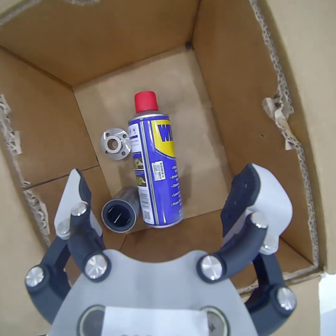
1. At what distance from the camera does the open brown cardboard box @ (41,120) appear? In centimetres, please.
16.2 centimetres
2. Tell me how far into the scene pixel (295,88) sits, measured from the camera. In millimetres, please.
102 millimetres
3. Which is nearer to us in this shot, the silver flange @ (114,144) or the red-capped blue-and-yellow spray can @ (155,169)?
The red-capped blue-and-yellow spray can
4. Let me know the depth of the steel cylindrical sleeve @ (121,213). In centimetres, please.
22.1 centimetres
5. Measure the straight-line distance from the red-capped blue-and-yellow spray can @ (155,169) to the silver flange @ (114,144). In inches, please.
4.0 inches
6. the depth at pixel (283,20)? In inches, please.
3.6 inches
